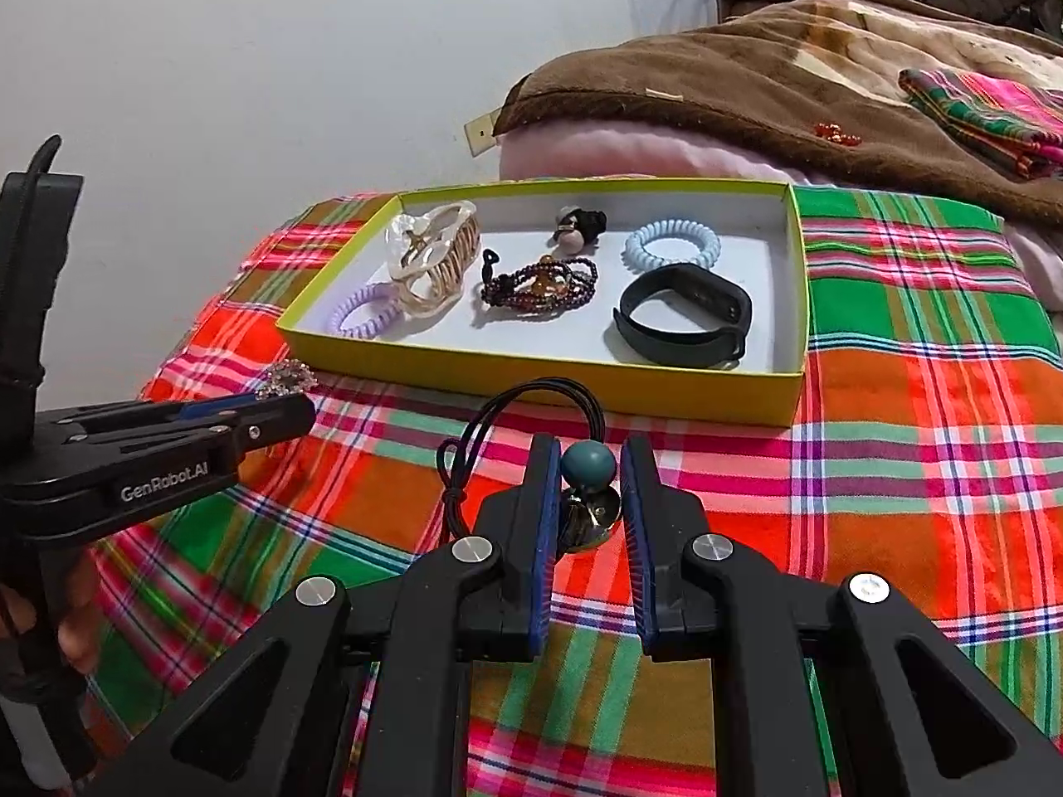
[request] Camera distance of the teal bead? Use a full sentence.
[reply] Seen from the camera, the teal bead lies at a depth of 113 mm.
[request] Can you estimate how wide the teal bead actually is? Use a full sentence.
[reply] Width-wise, the teal bead comes in at 12 mm.
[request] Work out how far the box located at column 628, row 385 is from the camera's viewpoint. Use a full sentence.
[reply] The distance between the lens and the box located at column 628, row 385 is 201 mm.
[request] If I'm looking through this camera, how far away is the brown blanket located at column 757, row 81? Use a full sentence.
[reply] From where the picture was taken, the brown blanket located at column 757, row 81 is about 509 mm away.
